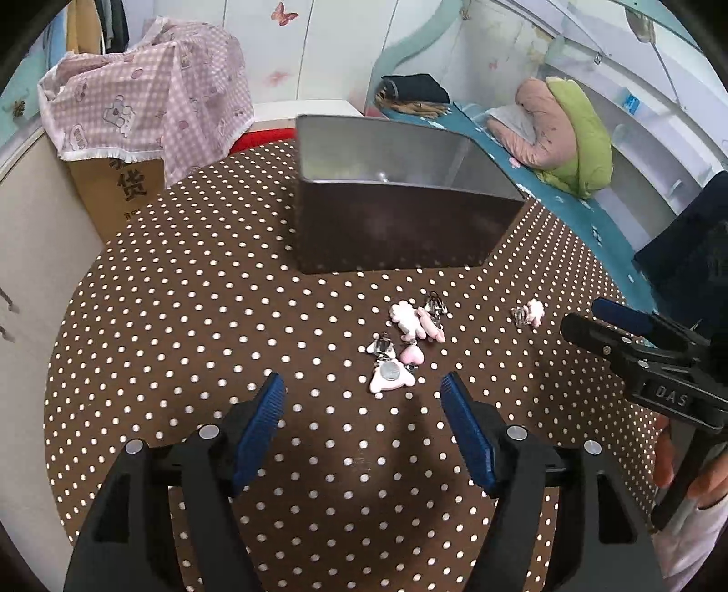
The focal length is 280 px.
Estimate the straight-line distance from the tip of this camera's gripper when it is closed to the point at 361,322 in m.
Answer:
0.042

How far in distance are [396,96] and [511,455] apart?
1404 mm

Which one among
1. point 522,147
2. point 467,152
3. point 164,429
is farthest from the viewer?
point 522,147

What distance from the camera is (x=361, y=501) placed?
11.1 cm

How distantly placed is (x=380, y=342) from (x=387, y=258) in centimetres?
5.6

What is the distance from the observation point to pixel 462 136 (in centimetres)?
19.7

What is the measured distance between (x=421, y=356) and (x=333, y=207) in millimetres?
90

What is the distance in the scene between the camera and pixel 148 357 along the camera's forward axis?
12.4 centimetres

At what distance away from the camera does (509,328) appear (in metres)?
0.182

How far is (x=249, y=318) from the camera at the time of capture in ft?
0.495

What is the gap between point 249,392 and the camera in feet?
0.425

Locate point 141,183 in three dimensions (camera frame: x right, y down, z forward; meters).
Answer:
(-0.670, -0.364, 0.584)

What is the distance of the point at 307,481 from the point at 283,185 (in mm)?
219

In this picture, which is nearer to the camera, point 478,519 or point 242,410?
point 242,410

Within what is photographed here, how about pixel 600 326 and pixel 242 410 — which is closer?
pixel 242 410

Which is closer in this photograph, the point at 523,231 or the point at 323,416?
the point at 323,416

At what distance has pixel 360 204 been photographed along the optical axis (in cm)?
13.6

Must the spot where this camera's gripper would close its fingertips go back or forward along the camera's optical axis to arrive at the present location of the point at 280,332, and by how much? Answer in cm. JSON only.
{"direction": "forward", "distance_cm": 2.0}

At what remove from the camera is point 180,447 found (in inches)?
2.43

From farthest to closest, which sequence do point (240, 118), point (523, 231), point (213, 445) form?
1. point (240, 118)
2. point (523, 231)
3. point (213, 445)

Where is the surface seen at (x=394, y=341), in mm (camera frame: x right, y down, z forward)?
(16, 20, 161)

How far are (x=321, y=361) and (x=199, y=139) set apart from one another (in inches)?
28.29

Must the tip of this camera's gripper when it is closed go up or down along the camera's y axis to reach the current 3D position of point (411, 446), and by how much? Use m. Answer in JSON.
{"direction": "down", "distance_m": 0.037}

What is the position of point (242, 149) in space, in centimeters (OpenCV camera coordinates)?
(-51.2, -64.8, 95.8)

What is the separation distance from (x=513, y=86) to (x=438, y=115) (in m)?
0.792

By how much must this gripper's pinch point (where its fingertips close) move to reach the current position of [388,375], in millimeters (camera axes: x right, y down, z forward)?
(12, 1, 13)

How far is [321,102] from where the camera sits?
1.154m
